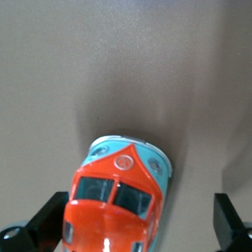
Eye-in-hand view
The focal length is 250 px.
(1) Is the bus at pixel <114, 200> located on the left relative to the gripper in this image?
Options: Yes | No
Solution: Yes
